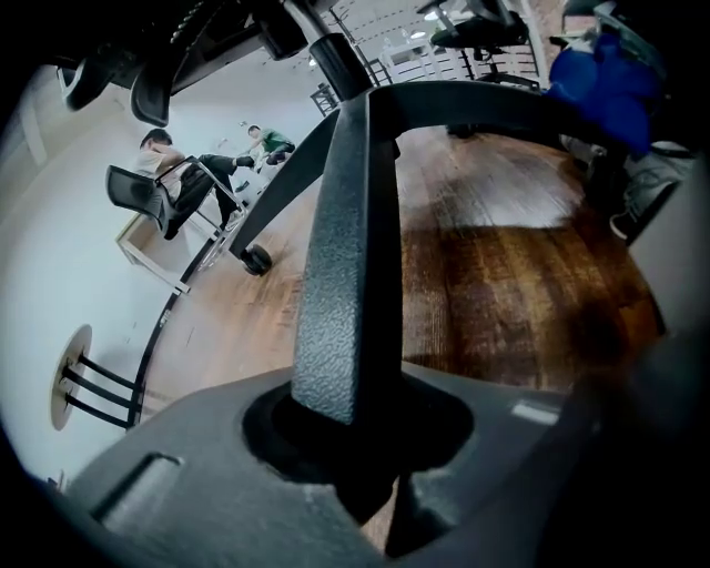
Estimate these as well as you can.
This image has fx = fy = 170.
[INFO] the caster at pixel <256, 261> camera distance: 13.6 inches
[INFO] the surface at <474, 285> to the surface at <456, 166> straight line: 10.2 inches
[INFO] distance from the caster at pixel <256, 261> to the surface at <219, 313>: 8.8 inches
